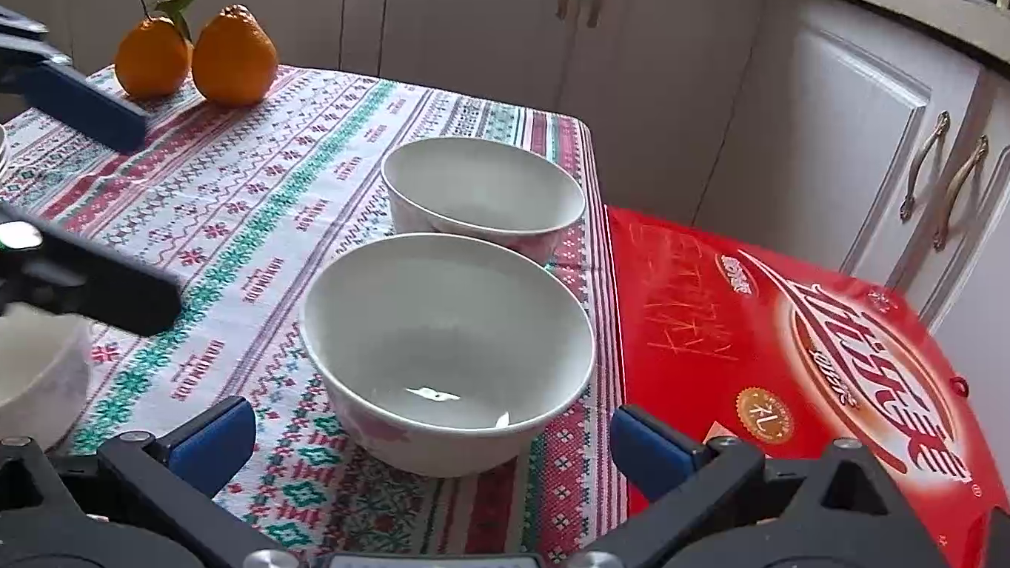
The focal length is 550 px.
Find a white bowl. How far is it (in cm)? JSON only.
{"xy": [496, 192], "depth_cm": 33.4}
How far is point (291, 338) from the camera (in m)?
0.257
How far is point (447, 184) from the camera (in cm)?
33.4
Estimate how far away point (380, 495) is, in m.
0.194
